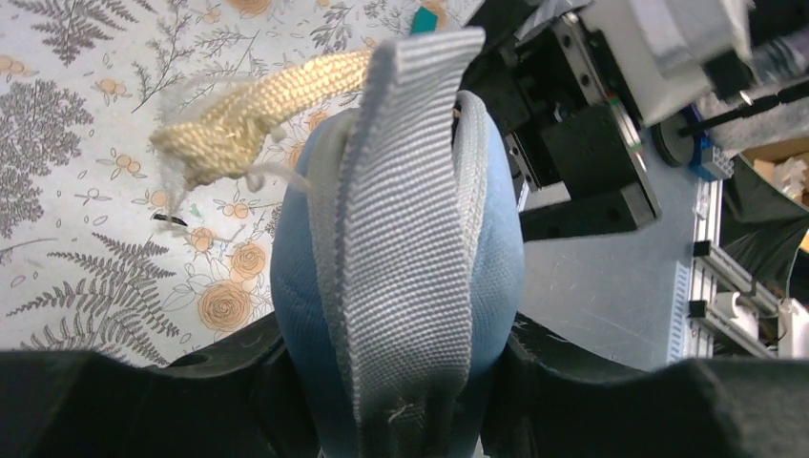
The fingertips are 9.0 in off the table.
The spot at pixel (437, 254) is 12.1 in above the table.
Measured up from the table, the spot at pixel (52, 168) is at 0.0 in.
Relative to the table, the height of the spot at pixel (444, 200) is 12.2 in.
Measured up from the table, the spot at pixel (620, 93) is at 10.4 in.
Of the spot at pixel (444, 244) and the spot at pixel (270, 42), the spot at pixel (270, 42) is lower.
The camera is 14.2 in above the table.
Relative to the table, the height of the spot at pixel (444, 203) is 12.2 in.
